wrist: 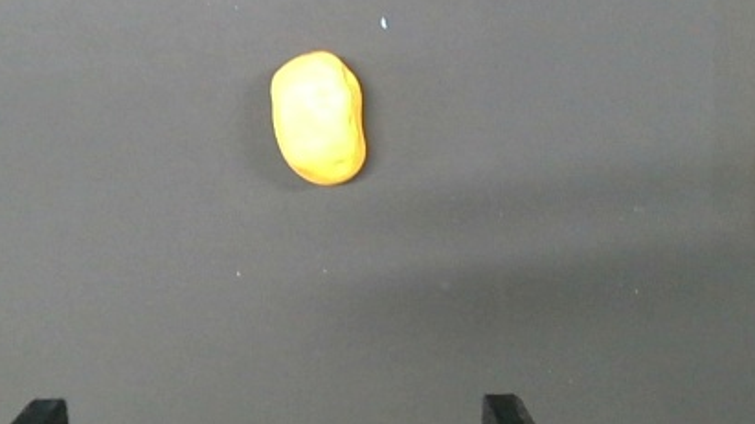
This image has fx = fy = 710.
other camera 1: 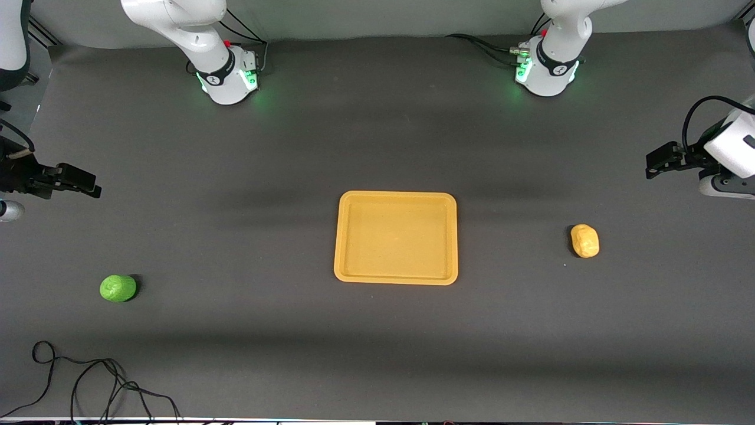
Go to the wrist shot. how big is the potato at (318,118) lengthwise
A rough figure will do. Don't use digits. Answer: nine centimetres
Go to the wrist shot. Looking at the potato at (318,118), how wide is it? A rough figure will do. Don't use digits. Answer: six centimetres
